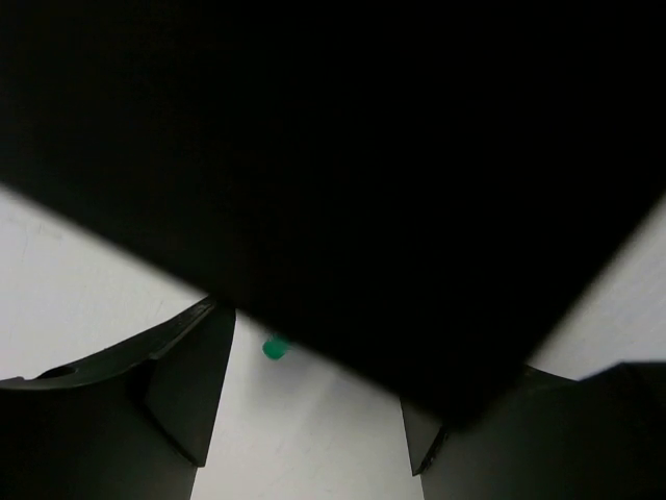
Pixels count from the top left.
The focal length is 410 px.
How far is the surface at [106, 175] from me, looking through this camera? The camera is 16.3 centimeters from the surface at [106, 175].
Work out whether the surface at [185, 354] or the surface at [258, 373] is the more distant one. That's the surface at [258, 373].
Depth-wise, which is further back, the surface at [68, 123] or the surface at [131, 408]? That's the surface at [68, 123].
